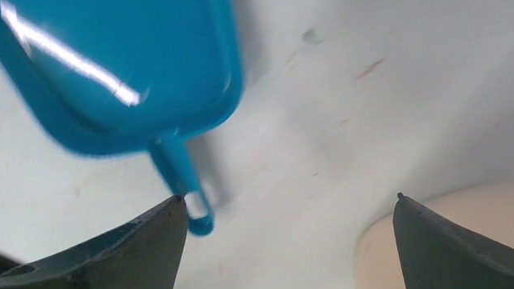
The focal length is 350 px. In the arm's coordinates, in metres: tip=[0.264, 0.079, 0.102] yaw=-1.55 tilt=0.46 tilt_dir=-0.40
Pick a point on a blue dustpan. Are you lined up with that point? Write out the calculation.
Blue dustpan: at (109, 36)
Where the gripper would land: (261, 120)
Error right in the image ~ -0.083 m
Error up in the image ~ 0.056 m
Image right, in the arm's axes = (cos(yaw), sin(yaw)) = (cos(-1.55), sin(-1.55)) = (0.021, -1.000)
Image up, in the arm's axes = (-sin(yaw), cos(yaw)) = (1.000, 0.021)
Move = error right * image right + error up * image up = -0.083 * (0.021, -1.000) + 0.056 * (1.000, 0.021) = (0.054, 0.084) m
Goal = tip + move = (0.264, 0.079) + (0.054, 0.084) = (0.318, 0.163) m
Distance to move = sqrt(0.054**2 + 0.084**2) = 0.100 m
Lined up (within 0.02 m)? 0.100 >= 0.02, so no
